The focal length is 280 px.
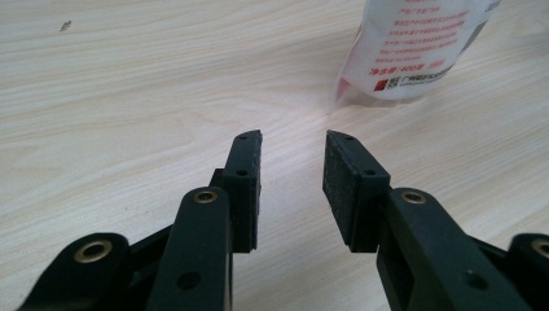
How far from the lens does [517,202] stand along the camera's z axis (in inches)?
6.60

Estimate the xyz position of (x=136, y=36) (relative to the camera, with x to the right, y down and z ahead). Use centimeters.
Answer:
(-10.9, -9.4, 22.3)

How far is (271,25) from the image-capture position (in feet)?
0.823

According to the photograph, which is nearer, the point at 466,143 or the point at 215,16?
the point at 466,143

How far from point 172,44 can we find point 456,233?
22.6 cm

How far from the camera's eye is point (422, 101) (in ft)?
0.698

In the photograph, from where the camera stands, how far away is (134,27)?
22.9 cm

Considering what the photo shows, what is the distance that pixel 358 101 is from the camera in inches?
7.75

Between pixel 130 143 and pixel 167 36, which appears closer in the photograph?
pixel 130 143

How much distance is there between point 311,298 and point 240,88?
0.460 feet

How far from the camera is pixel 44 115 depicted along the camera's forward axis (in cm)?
17.0

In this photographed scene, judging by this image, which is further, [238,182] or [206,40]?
[206,40]

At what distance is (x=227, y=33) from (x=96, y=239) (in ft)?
0.701

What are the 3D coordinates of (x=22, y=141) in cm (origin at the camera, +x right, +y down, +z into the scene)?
(-14.2, -0.7, 15.8)

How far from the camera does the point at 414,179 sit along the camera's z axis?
170 millimetres

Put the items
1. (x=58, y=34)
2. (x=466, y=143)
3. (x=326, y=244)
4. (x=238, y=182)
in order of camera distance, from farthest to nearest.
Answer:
(x=58, y=34), (x=466, y=143), (x=326, y=244), (x=238, y=182)

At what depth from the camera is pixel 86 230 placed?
0.134 meters

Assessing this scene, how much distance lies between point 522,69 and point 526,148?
10.4cm

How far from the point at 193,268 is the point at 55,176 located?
0.139 m

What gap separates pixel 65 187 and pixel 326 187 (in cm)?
13.4

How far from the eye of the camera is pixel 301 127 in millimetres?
185

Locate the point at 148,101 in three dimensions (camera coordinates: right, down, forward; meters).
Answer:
(-0.082, -0.035, 0.185)

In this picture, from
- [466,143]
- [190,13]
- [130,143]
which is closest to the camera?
[130,143]
